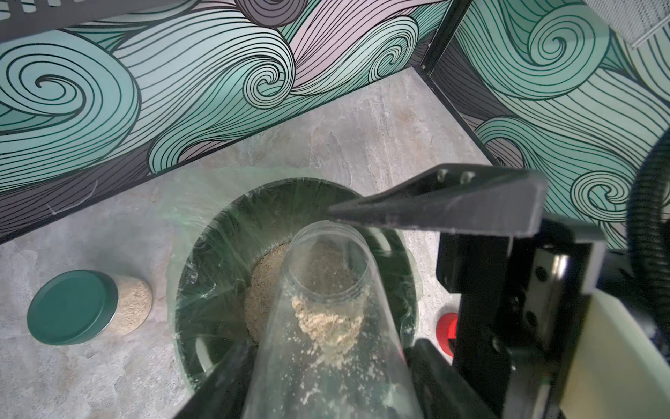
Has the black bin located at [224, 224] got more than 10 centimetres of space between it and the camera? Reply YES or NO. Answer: YES.
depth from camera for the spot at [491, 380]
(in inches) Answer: 4.5 inches.
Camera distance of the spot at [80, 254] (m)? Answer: 0.403 metres.
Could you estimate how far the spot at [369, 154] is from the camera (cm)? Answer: 53.7 centimetres.
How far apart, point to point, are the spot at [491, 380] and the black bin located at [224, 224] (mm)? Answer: 211 millimetres.
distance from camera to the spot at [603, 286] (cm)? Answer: 9.4 centimetres.
